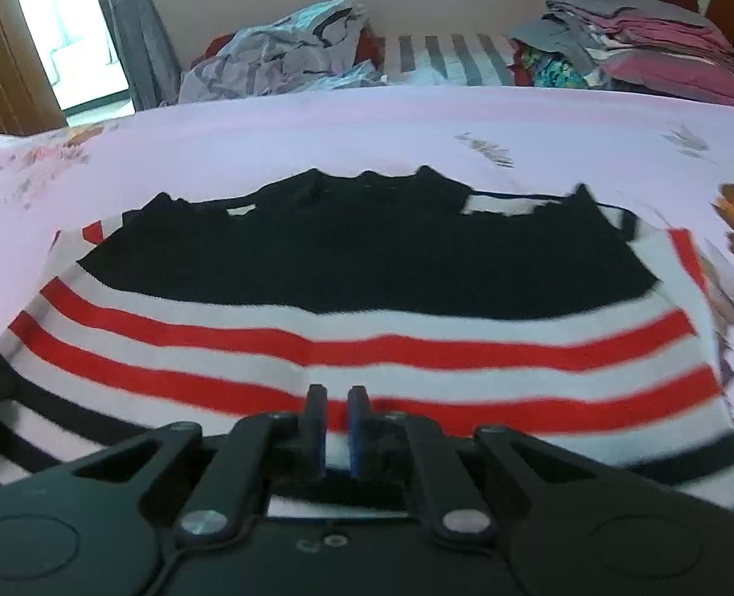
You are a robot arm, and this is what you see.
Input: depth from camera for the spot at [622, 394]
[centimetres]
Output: 18.7
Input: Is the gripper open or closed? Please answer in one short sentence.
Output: The gripper is slightly open, with a narrow gap between its fingertips.
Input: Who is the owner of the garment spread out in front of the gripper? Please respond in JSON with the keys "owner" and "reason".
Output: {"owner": null, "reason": "The owner of the garment cannot be determined from the photo."}
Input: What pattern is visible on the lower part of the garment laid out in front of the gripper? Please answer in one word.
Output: Stripes
